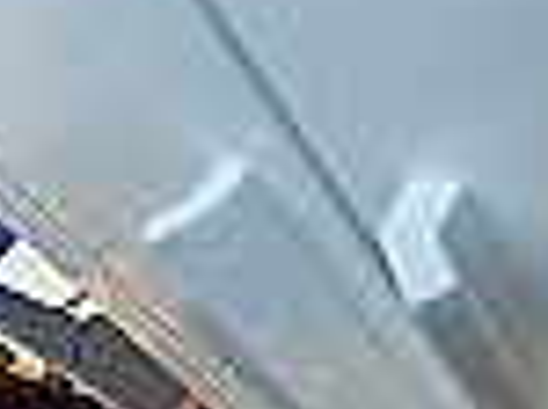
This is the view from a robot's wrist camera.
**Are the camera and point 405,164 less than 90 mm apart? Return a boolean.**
False

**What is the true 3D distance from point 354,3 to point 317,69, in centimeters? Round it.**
Approx. 2 cm.

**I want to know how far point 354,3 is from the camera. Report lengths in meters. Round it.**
Approx. 0.11 m.

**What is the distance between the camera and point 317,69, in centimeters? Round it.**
Approx. 13 cm.

